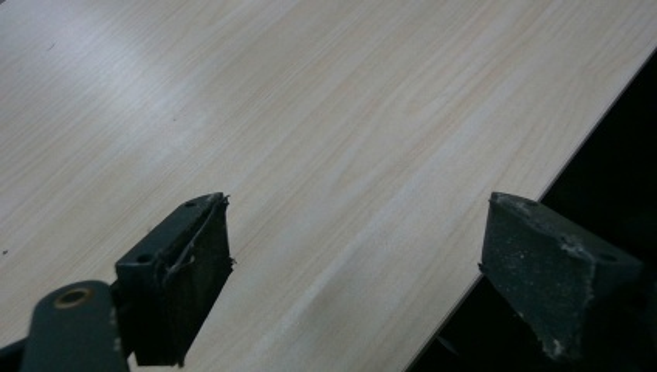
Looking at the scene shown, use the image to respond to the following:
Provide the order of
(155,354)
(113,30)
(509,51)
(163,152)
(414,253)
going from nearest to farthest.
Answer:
1. (155,354)
2. (414,253)
3. (509,51)
4. (163,152)
5. (113,30)

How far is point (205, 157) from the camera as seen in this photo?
0.178 metres

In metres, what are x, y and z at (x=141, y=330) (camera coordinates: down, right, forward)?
(0.028, -0.036, 0.065)

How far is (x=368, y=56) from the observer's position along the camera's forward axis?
18.2cm

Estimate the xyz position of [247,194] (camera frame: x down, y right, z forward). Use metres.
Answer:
(0.004, -0.038, 0.158)

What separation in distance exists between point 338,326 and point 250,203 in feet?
0.222

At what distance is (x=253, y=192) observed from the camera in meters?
0.158

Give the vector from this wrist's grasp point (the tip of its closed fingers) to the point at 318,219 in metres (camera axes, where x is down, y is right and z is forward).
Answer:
(0.008, -0.014, 0.029)

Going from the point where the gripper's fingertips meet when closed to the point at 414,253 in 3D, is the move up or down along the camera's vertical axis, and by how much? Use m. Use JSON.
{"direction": "down", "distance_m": 0.018}

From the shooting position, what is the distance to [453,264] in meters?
0.118

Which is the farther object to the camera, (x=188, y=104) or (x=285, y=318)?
(x=188, y=104)

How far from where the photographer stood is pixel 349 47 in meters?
0.189

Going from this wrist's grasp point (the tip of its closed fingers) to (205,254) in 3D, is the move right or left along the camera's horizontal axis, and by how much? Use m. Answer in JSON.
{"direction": "left", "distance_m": 0.040}

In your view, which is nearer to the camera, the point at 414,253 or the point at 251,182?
the point at 414,253

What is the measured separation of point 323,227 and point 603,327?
94mm

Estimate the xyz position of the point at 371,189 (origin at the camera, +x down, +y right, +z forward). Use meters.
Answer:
(0.002, 0.019, 0.142)

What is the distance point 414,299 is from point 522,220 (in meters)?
0.052

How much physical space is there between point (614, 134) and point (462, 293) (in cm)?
8.9

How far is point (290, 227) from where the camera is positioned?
143mm

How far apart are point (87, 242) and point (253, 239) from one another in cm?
9.5

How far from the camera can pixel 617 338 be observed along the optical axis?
0.062 m

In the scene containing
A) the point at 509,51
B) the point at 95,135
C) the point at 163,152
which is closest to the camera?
the point at 509,51

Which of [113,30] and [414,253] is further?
[113,30]

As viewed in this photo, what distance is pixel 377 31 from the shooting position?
18.9 centimetres

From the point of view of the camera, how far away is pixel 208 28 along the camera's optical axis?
0.792 ft

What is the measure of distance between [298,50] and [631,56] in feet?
0.522

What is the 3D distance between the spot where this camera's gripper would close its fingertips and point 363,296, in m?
0.035
